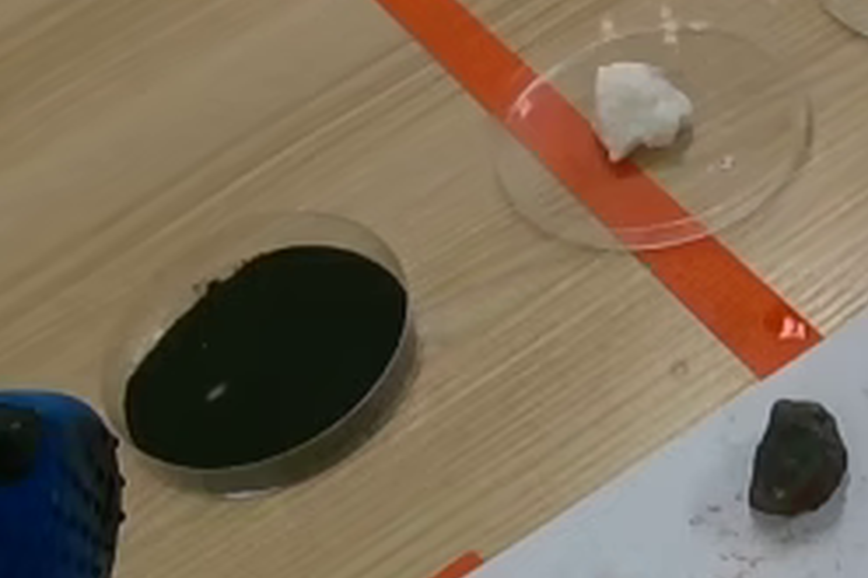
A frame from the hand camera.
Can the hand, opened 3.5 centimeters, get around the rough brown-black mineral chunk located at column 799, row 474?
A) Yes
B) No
A) Yes
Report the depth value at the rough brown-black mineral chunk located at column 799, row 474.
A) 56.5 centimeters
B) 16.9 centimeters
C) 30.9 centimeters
C) 30.9 centimeters
